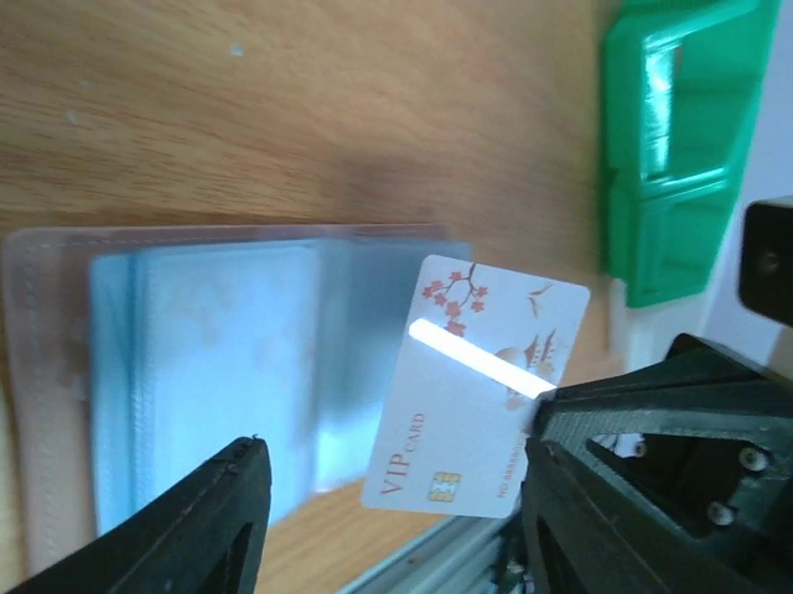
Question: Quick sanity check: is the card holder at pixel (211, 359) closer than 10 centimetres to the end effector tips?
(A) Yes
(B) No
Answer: A

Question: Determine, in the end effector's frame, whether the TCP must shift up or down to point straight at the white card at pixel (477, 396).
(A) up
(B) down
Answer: B

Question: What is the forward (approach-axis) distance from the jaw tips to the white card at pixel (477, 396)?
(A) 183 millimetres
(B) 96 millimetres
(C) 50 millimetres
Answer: C

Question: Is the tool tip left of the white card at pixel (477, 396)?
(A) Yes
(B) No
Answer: A

